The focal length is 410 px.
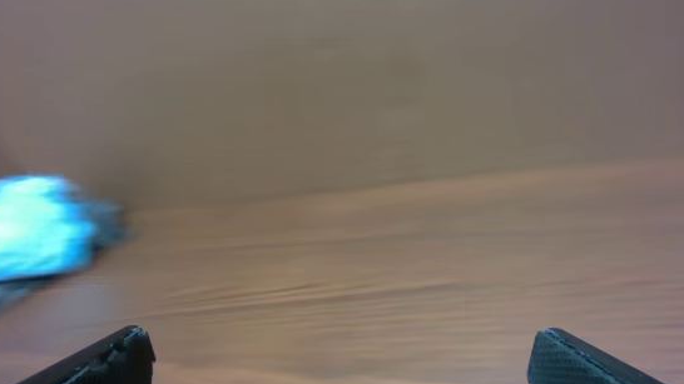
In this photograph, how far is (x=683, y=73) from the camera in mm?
483

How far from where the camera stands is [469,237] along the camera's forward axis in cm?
46.7

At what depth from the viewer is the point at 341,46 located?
0.572 m

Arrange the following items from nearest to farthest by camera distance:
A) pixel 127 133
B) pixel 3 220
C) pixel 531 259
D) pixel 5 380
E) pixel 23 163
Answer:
1. pixel 531 259
2. pixel 5 380
3. pixel 3 220
4. pixel 127 133
5. pixel 23 163

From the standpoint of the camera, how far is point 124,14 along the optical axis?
635 mm

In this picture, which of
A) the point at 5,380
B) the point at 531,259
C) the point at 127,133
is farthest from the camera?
the point at 127,133

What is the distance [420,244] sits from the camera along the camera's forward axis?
479mm

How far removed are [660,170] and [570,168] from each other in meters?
0.099

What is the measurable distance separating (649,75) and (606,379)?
56.3 centimetres

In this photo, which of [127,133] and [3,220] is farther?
[127,133]

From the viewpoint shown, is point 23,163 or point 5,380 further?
point 23,163

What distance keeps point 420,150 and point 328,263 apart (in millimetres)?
235

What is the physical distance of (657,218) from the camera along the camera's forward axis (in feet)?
1.354

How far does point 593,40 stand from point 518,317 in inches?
14.23

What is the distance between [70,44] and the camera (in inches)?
27.01

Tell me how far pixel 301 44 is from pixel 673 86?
1.564 feet

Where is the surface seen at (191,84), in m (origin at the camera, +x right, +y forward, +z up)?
(-0.246, 0.662, 0.175)

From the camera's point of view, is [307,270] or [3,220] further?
[3,220]

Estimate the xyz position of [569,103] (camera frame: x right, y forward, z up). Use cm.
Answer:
(29.6, 53.0, 11.6)

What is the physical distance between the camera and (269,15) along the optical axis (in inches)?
22.69

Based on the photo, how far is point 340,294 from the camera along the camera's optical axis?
429 mm

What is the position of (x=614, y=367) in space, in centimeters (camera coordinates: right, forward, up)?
(4.8, 7.0, -3.1)

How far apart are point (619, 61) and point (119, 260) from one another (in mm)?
761
